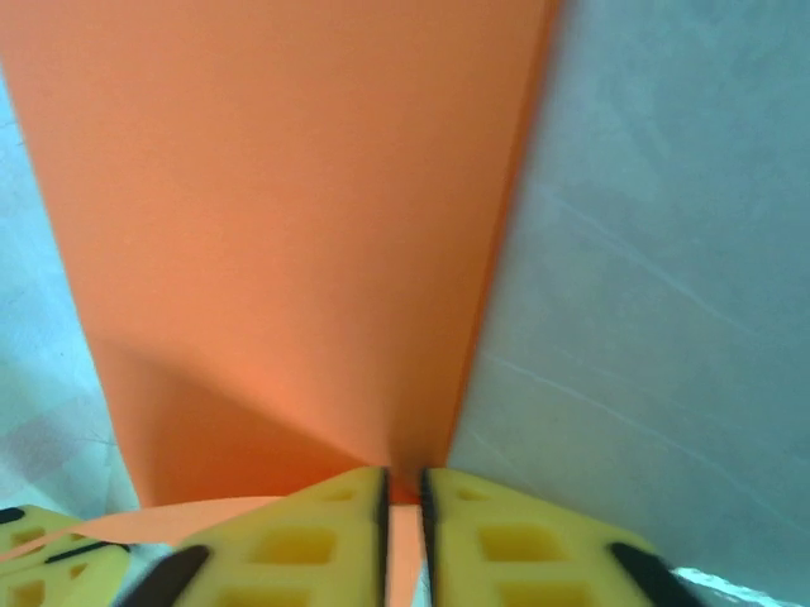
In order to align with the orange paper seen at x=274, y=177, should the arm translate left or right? Left
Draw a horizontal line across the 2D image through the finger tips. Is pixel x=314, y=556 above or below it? Below
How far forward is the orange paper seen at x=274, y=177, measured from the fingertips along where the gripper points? 0.5 inches
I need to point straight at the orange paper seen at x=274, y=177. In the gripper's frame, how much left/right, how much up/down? Left 0.9 inches, up 2.2 inches
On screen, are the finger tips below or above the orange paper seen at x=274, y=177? Below
